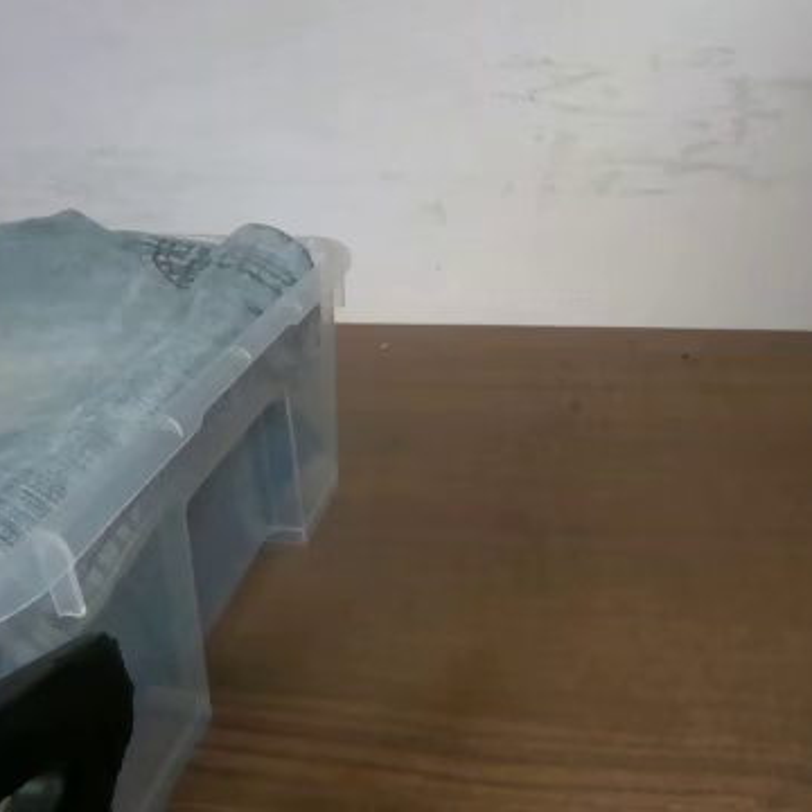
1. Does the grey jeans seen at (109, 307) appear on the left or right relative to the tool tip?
Left
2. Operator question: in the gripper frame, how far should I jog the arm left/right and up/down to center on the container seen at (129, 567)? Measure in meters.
0.104 m left, 0.063 m down
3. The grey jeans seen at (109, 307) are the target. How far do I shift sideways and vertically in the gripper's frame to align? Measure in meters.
0.171 m left, 0.028 m down
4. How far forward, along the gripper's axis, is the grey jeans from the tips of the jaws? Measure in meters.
Approx. 0.251 m
